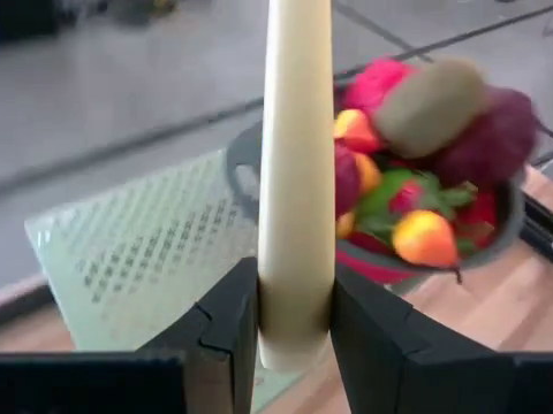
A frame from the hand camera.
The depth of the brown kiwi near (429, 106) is 23.2 centimetres.
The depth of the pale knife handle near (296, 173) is 9.2 centimetres.
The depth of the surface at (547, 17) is 374.8 centimetres.
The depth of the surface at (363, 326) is 7.5 centimetres.
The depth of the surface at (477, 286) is 48.9 centimetres.
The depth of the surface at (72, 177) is 159.1 centimetres.
